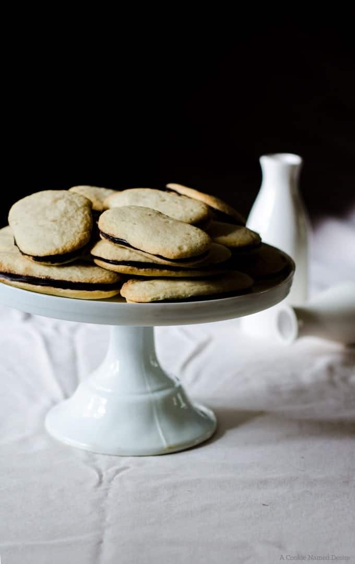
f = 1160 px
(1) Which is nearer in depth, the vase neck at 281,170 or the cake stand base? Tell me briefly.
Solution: Should be the cake stand base.
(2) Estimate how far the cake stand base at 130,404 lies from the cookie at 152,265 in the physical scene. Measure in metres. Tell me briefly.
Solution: Around 0.127 m, point to point.
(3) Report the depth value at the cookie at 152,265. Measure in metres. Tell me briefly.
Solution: 0.666 m.
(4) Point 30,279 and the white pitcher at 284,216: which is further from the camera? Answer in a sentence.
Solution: The more distant is the white pitcher at 284,216.
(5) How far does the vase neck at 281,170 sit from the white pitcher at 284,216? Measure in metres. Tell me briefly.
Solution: 0.038 m
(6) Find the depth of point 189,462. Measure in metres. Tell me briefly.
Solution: Around 0.736 m.
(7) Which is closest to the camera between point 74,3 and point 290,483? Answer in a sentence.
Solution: Point 290,483 is closer.
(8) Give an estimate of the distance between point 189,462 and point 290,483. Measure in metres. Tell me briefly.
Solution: Estimated: 0.066 m.
